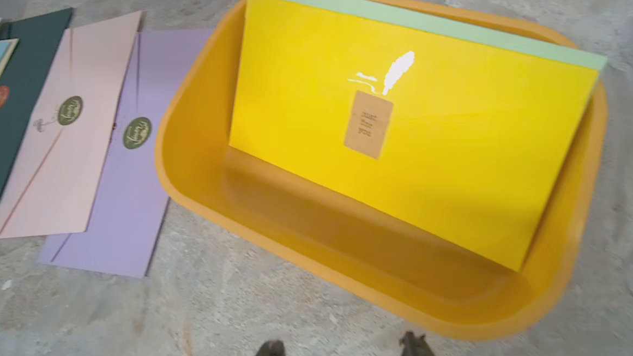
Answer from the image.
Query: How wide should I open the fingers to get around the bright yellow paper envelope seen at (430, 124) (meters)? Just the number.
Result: 0.111
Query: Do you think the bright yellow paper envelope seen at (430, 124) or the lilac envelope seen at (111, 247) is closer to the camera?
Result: bright yellow paper envelope
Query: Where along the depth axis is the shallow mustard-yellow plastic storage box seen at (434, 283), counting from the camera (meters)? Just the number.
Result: 0.230
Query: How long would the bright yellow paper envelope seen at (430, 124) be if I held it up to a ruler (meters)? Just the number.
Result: 0.214
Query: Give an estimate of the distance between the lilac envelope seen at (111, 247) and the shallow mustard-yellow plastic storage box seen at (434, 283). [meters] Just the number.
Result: 0.252
